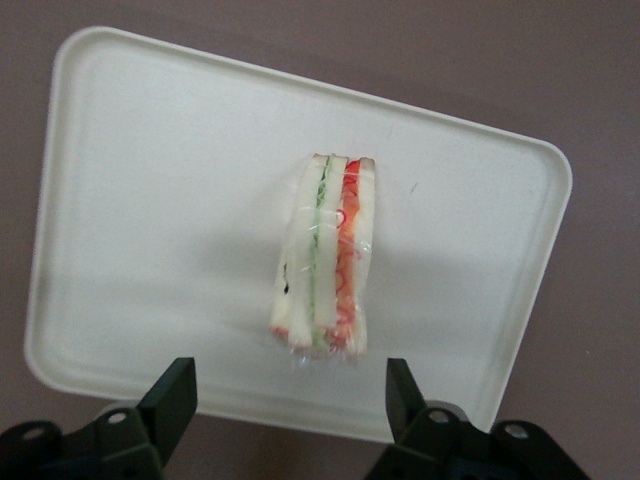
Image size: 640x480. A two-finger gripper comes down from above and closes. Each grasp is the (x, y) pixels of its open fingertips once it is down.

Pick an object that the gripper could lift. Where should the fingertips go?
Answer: [[265, 248], [379, 255]]

